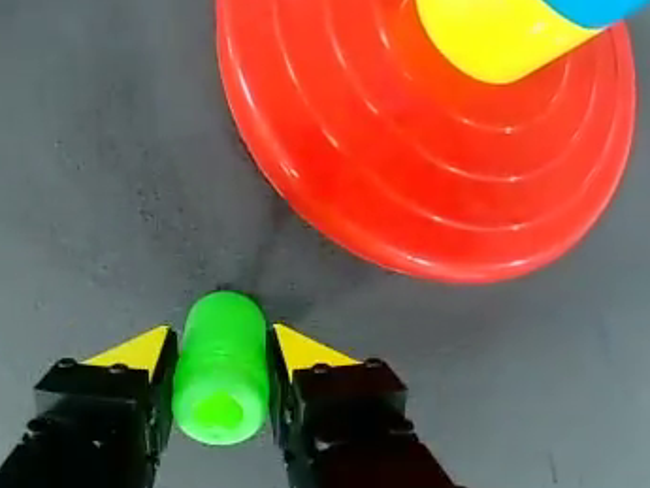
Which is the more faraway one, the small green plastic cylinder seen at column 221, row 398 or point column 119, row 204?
Point column 119, row 204, by depth.
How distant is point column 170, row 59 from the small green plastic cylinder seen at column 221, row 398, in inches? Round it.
Roughly 4 in.
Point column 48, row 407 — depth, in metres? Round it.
Close to 0.06 m.
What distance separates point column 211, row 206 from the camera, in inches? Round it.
5 in, roughly.
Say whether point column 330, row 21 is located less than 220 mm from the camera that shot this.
Yes.
